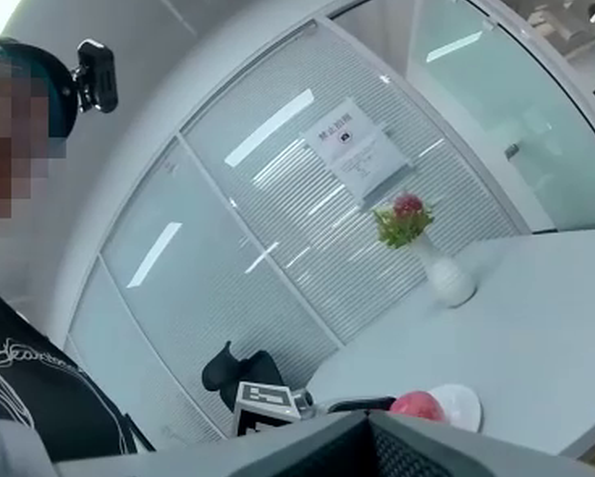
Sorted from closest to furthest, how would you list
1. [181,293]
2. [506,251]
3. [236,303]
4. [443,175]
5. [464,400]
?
[464,400]
[506,251]
[443,175]
[236,303]
[181,293]

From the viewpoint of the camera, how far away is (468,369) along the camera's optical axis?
0.271 metres

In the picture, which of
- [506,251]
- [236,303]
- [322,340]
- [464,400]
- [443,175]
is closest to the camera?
[464,400]

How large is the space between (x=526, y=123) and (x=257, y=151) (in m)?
1.541

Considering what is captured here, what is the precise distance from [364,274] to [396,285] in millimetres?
172

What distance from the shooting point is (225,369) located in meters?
1.209

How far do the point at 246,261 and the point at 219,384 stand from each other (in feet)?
2.286

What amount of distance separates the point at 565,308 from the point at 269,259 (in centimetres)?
126.0

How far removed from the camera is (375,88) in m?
1.235

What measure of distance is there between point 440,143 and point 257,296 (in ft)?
4.132

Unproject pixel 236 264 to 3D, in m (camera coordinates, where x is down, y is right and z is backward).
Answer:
(0.137, -0.340, -1.415)

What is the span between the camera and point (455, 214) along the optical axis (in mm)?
1041

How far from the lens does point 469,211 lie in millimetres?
1017

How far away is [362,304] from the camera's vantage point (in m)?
1.159

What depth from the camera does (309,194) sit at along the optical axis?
1298 millimetres

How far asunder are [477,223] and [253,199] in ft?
3.880

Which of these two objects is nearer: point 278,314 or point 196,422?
point 278,314

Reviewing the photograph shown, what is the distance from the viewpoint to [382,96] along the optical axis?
1.219m

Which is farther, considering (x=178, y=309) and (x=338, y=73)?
(x=178, y=309)

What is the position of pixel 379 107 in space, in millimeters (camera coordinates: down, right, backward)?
(-708, 386, -1219)

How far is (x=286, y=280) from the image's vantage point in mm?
1302

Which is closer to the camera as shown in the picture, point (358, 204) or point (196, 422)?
point (358, 204)

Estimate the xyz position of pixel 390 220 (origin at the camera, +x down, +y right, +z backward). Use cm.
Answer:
(-4.8, 21.5, -55.5)
